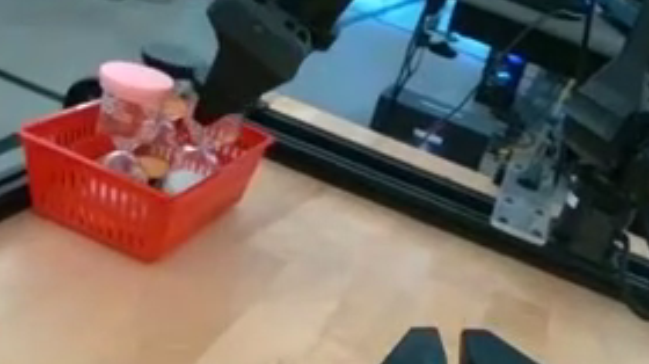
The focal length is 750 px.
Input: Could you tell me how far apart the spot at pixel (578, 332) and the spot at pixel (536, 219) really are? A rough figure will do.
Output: about 14 cm
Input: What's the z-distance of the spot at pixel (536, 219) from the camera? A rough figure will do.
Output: about 66 cm
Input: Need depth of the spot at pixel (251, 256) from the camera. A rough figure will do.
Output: about 51 cm
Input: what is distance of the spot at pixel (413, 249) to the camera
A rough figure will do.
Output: about 59 cm
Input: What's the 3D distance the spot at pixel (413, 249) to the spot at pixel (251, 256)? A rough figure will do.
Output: about 14 cm
